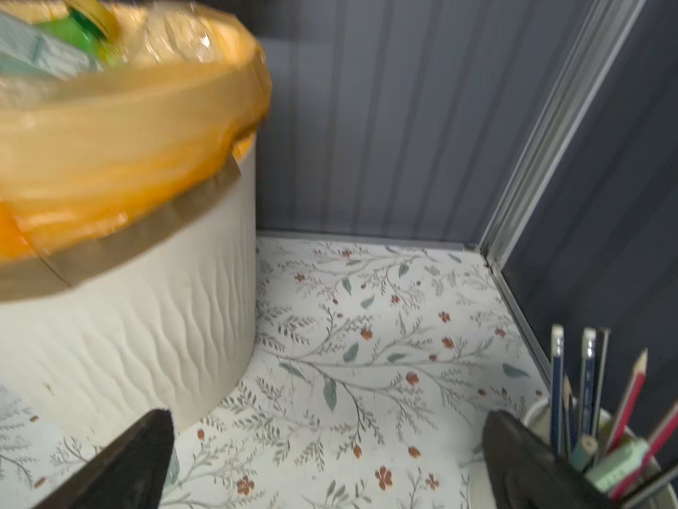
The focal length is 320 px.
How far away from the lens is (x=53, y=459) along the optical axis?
28.7 centimetres

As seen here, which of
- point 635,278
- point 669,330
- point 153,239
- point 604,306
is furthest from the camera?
point 604,306

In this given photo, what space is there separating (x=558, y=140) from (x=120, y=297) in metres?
0.541

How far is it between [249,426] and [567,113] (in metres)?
0.534

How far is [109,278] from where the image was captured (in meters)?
0.165

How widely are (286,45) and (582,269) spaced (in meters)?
0.461

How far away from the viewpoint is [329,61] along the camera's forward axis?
0.408 metres

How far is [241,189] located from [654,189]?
405 mm

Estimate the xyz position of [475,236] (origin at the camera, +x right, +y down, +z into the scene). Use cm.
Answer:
(25.2, -3.3, 60.1)

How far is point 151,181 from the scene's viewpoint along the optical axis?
0.485ft

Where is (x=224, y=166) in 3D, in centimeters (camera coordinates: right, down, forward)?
(-6.7, -4.8, 18.2)

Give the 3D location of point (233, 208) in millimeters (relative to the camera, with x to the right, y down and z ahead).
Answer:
(-73, -30, 216)

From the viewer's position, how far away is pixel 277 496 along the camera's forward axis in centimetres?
28.8

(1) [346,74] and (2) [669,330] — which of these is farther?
(1) [346,74]

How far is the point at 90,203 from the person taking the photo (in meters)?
0.135

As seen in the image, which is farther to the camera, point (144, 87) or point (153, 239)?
point (153, 239)

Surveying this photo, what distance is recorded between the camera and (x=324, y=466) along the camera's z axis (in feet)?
1.014

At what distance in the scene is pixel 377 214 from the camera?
22.20 inches

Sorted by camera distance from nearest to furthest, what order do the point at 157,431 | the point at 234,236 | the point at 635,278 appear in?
the point at 157,431 < the point at 234,236 < the point at 635,278

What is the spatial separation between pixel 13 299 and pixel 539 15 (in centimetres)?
54.4

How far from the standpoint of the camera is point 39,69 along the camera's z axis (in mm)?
185

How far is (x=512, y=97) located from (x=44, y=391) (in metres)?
0.574
